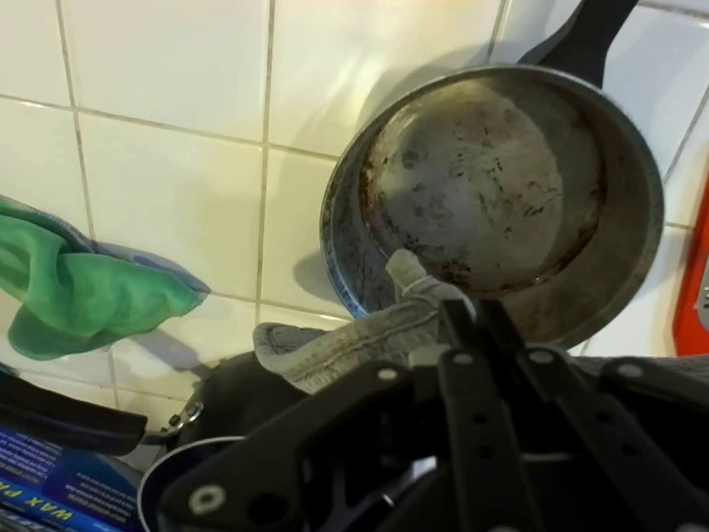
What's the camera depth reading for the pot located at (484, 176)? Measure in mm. around 308 mm
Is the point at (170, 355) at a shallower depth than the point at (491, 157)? no
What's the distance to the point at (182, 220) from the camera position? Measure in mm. around 352 mm
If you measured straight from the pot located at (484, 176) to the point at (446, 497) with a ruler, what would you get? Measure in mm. around 247 mm
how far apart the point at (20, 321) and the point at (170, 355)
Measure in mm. around 106 mm
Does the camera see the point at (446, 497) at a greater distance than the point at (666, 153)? no
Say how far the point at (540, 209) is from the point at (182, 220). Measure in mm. around 223 mm
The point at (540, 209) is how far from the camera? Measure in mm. around 314 mm
